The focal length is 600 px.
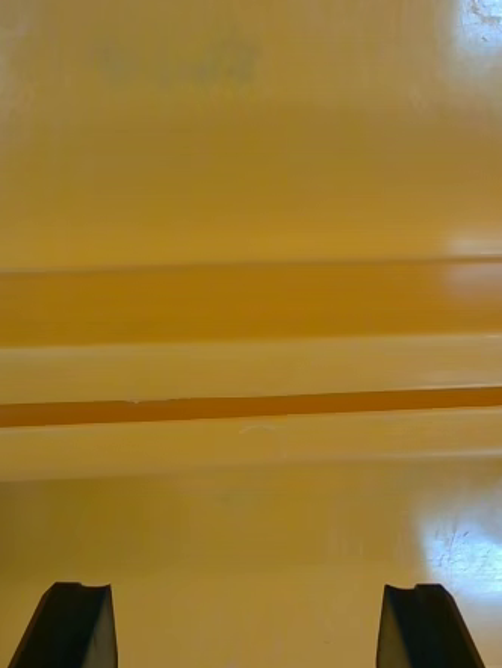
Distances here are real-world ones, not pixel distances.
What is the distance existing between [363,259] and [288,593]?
14.1 centimetres

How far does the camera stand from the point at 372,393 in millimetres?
151

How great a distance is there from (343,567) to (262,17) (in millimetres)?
206

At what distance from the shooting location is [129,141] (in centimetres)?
18.9

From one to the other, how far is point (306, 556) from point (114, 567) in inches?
3.03

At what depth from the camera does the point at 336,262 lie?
0.671 feet

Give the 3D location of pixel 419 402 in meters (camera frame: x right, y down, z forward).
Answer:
(0.043, 0.017, 0.153)

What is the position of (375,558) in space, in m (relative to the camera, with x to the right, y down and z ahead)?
(0.050, 0.091, 0.244)

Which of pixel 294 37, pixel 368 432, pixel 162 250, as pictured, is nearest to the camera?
pixel 368 432

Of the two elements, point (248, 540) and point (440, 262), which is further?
point (248, 540)

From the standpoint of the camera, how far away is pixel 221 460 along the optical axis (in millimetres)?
153

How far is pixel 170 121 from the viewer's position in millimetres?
188

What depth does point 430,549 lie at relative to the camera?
0.243m

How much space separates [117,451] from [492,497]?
158 mm

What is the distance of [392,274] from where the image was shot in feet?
0.636

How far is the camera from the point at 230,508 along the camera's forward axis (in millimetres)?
234

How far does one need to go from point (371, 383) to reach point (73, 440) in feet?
0.249

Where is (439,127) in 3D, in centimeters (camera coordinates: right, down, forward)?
(6.1, -6.7, 19.1)

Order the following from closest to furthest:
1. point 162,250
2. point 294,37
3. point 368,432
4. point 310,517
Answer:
point 368,432 < point 294,37 < point 162,250 < point 310,517

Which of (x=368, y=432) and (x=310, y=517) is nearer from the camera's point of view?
(x=368, y=432)

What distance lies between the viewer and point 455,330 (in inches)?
5.87

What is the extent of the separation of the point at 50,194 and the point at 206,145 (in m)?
0.054

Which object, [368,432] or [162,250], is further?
[162,250]
